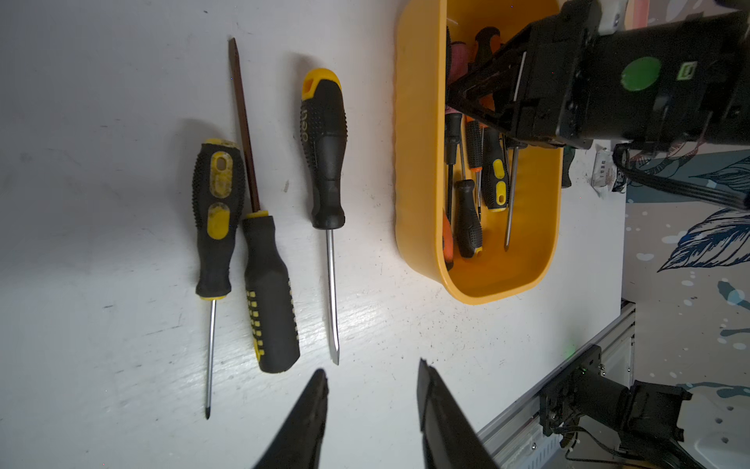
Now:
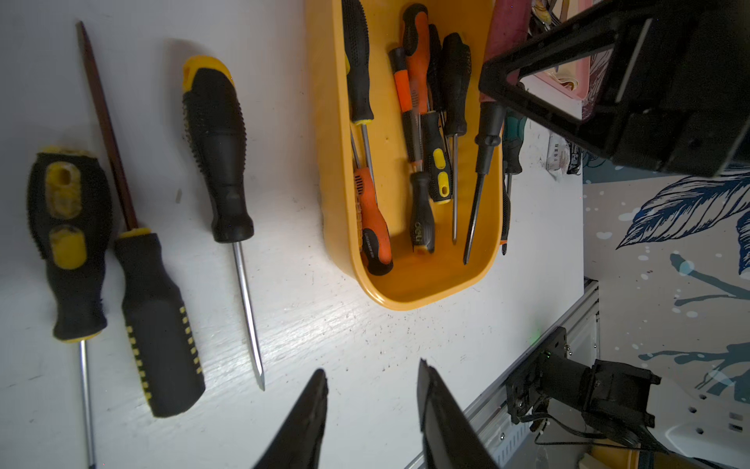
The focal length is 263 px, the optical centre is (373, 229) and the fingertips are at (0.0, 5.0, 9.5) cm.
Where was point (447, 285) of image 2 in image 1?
[502, 288]
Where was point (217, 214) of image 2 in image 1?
[318, 204]
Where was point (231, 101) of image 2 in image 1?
[340, 107]
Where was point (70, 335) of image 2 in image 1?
[209, 294]
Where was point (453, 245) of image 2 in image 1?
[505, 251]
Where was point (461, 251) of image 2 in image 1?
[513, 257]
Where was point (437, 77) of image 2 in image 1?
[502, 94]
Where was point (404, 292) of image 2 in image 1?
[468, 288]
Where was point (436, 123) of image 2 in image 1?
[498, 135]
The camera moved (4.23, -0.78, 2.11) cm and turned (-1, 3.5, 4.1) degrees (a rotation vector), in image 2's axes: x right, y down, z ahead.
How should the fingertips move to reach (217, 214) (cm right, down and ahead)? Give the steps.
In image 1: (318, 204)
Lens distortion: small
Corrected for the turn = (318, 204) rotated by (1, -3.5, -4.1) degrees = (299, 204)
Disparity in x = 299 - 217 = 82 px
Pixels from centre = 299 - 373 = -74 px
Depth = (focal length * move right - pixels from centre * move ahead) / disparity = (263 * 4.23 - (-74) * 2.11) / 82 = (1112.49 - (-156.14)) / 82 = 1268.63 / 82 = 15.5 cm
Right of the camera = (x - centre x) * depth / focal length = (217 - 373) * 15.5 / 263 = -9.2 cm
Down from the camera = (y - centre y) * depth / focal length = (214 - 229) * 15.5 / 263 = -0.9 cm
From the fingertips = (right, down, depth) - fingertips = (-9.2, -0.9, 15.5) - (0.0, 5.0, 9.5) = (-9.2, -5.9, 6.0) cm
If I closed now, would that point be between the fingertips? no
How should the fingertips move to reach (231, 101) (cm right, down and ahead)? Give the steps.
In image 1: (340, 107)
Lens distortion: small
Corrected for the turn = (340, 107) rotated by (1, -3.5, -4.1) degrees = (314, 103)
Disparity in x = 314 - 231 = 83 px
Pixels from centre = 314 - 373 = -59 px
Depth = (focal length * move right - pixels from centre * move ahead) / disparity = (263 * 4.23 - (-59) * 2.11) / 83 = (1112.49 - (-124.49)) / 83 = 1236.98 / 83 = 14.9 cm
Right of the camera ≈ -8.1 cm
Down from the camera ≈ -6.8 cm
From the fingertips = (right, down, depth) - fingertips = (-8.1, -6.8, 14.9) - (0.0, 5.0, 9.5) = (-8.1, -11.8, 5.4) cm
If I closed now, would that point be between the fingertips? no
